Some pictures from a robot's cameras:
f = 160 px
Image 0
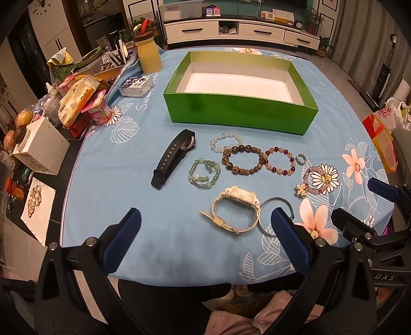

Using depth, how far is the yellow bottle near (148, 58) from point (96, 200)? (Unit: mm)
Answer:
417 mm.
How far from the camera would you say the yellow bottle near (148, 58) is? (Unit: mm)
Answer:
382 mm.
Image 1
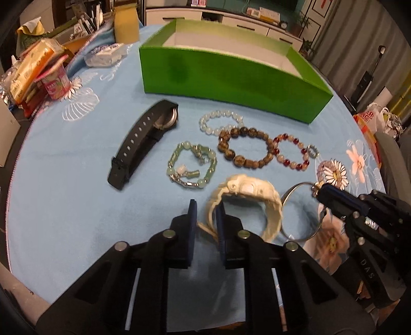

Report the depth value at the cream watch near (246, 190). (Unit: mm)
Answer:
114 mm.
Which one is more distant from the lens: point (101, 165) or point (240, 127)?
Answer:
Point (240, 127).
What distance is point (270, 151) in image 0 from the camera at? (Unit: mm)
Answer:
259 mm.
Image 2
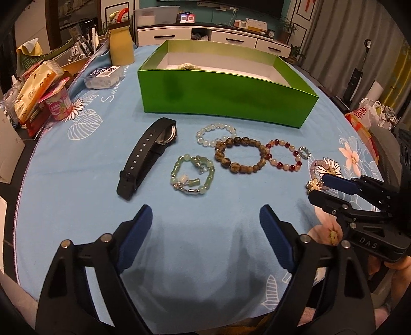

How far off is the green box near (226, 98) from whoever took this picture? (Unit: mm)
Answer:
207 mm.
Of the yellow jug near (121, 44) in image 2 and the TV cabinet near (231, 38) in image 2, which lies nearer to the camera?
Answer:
The yellow jug.
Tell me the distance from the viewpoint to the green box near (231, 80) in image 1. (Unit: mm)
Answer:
176 mm.
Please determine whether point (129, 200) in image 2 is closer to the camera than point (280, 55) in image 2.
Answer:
Yes.
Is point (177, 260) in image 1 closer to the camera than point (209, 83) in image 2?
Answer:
Yes.
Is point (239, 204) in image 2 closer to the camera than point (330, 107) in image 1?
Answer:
Yes.
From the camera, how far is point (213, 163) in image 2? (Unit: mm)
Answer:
187 mm.
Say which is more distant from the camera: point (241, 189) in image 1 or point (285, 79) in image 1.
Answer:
Point (285, 79) in image 1.
